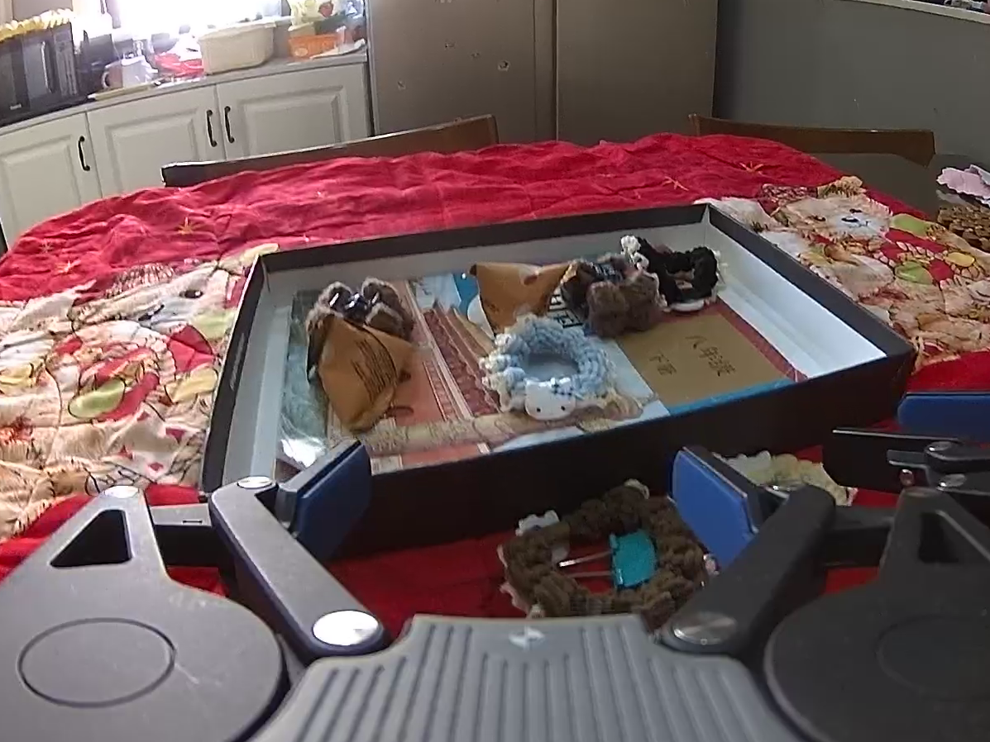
farther item, the pale blue crochet scrunchie near (546, 398) vs the wooden bead trivet near (982, 226):
wooden bead trivet
grip width for the pale blue crochet scrunchie near (546, 398) (mm):
58
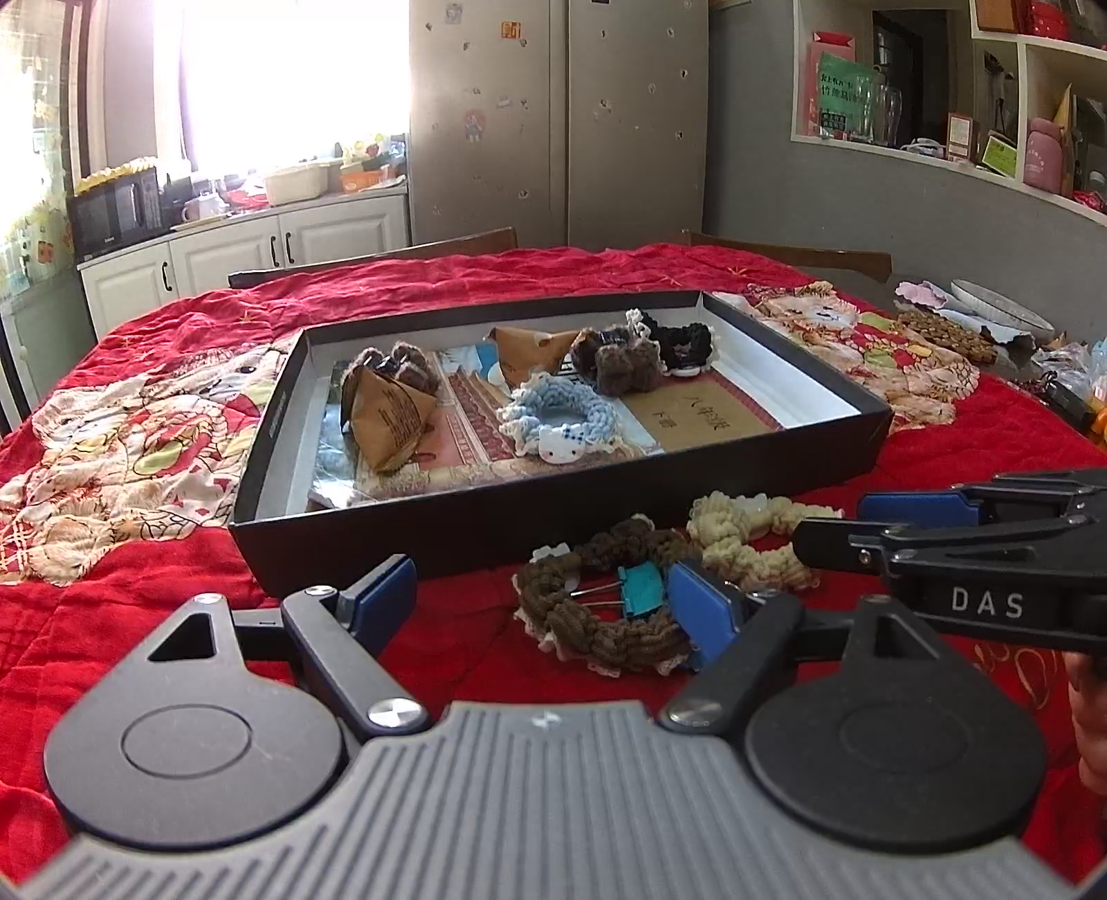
farther item, the fridge near (559, 120) vs the pale blue crochet scrunchie near (566, 442):
fridge
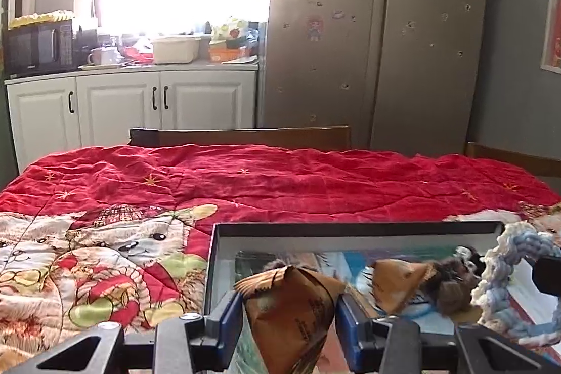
farther item, the red cloth near (251, 183) vs the brown packet near (290, 302):
red cloth
